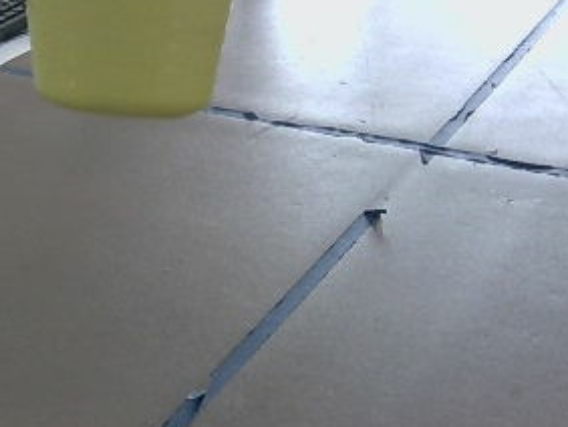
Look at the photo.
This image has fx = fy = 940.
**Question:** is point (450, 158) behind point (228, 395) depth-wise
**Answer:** yes

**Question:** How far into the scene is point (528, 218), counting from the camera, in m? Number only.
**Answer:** 0.541

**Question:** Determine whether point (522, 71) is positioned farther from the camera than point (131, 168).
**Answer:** yes

